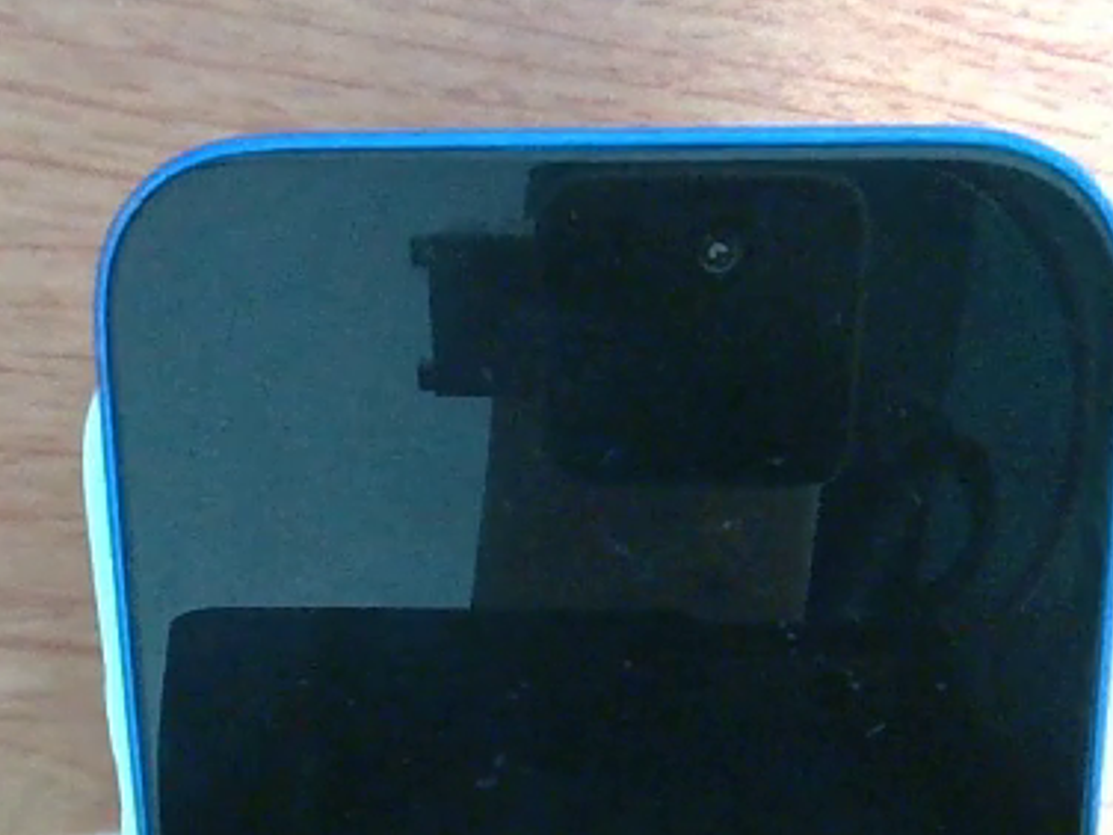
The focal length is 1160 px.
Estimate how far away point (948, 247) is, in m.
0.081
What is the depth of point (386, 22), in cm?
10.1
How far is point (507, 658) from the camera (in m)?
0.085
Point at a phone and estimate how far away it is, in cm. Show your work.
Position in the image: (614, 510)
Edge pixels: (119, 695), (1102, 695)
Size in pixels = 1102 − 119 = 983 px
Physical size ≈ 7.2 cm
Depth = focal length × physical size ÷ size in pixels = 1160 × 7.2 ÷ 983 = 8.5 cm
